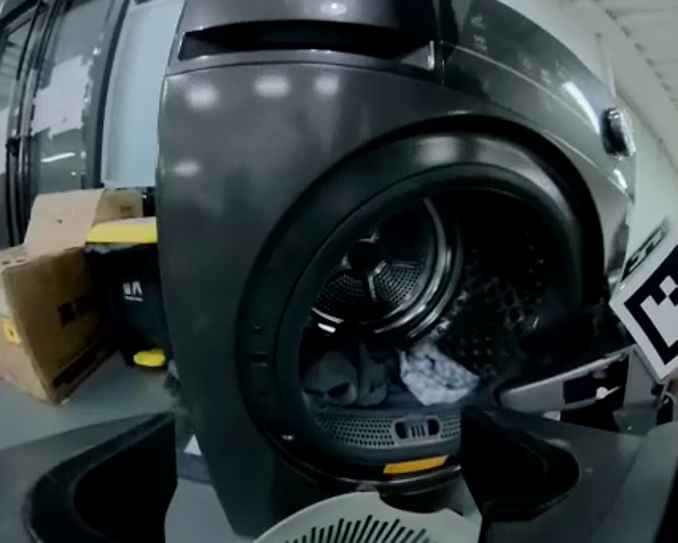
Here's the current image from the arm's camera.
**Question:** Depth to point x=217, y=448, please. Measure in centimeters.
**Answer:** That's 21.7 cm.

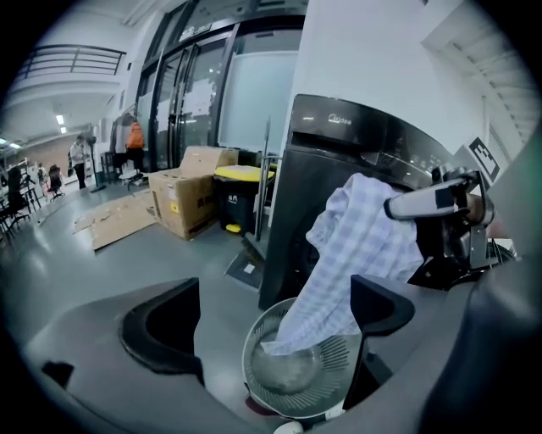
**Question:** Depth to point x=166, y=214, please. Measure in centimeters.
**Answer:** That's 87.2 cm.

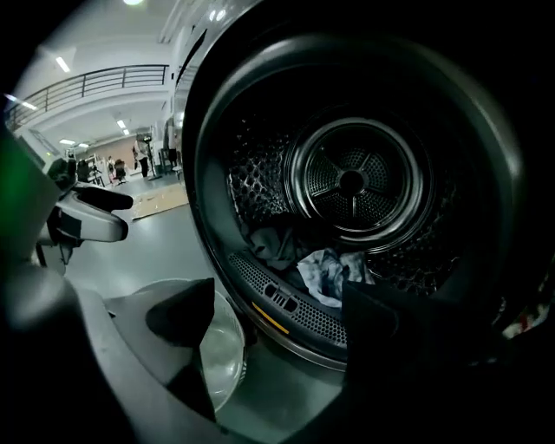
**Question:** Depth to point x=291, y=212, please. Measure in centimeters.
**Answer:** That's 62.2 cm.

